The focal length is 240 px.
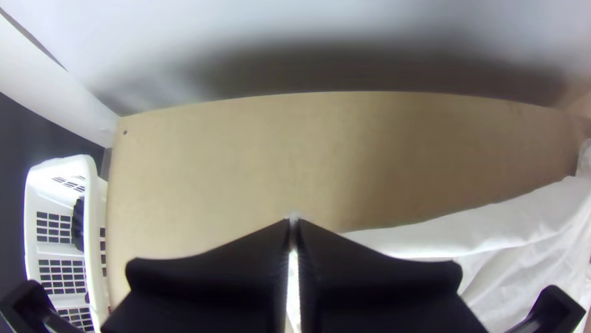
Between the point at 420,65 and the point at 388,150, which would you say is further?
the point at 420,65

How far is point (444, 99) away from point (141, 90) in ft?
2.316

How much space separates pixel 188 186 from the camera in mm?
247

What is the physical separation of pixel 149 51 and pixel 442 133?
0.568 metres

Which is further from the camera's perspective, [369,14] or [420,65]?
[420,65]

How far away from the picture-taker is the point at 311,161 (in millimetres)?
241

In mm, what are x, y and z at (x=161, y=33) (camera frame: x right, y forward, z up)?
(-268, 373, 266)

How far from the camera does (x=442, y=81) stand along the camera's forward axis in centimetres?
46.6

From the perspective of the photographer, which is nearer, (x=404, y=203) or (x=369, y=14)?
(x=404, y=203)

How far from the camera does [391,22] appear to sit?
1.143 feet

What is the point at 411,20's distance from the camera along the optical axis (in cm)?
33.4

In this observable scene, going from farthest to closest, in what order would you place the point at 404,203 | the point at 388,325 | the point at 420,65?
the point at 420,65 > the point at 404,203 > the point at 388,325

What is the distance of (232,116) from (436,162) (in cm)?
23.2

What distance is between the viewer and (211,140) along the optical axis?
25.7 centimetres

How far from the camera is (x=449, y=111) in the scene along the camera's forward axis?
0.239 m

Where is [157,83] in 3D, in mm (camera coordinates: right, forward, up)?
(-363, 532, 219)

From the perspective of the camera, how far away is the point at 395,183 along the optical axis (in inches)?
8.92

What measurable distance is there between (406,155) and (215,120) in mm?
214

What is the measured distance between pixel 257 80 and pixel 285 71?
0.248 feet

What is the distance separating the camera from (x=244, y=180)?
243 millimetres

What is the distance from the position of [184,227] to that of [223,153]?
9.3 cm

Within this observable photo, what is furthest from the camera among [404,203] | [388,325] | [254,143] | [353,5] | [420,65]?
[420,65]

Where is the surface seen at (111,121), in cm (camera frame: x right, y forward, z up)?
(-66.0, 66.3, 15.9)
